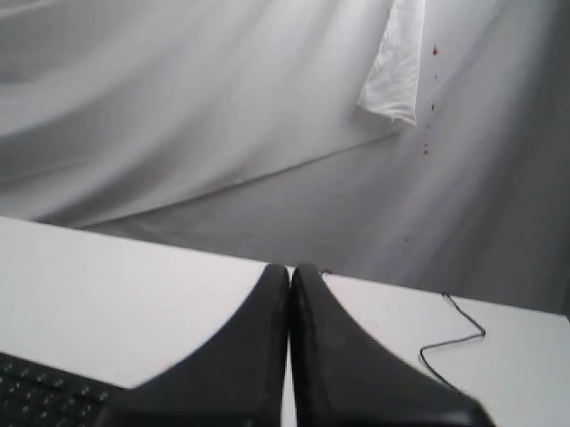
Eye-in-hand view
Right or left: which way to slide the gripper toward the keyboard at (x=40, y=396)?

Pretty sure it's left.

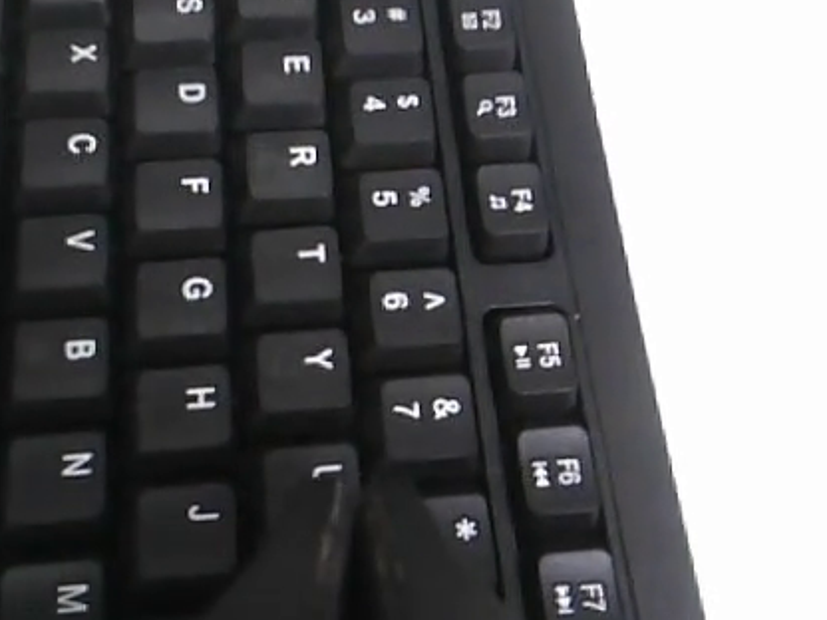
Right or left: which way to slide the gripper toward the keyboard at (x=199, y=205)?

Pretty sure it's left.

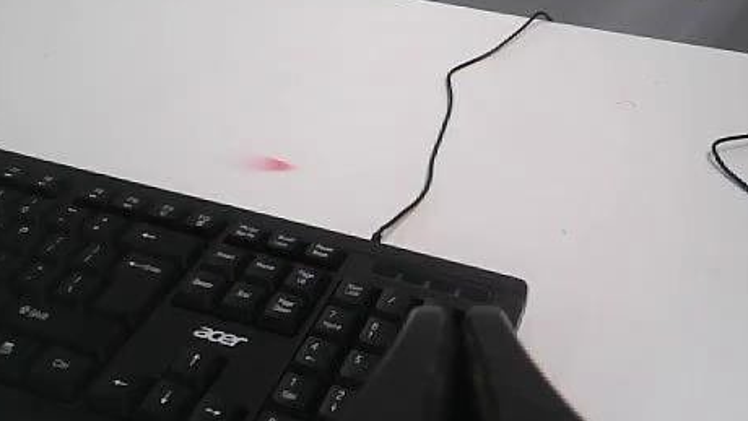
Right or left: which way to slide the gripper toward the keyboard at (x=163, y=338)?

Pretty sure it's left.

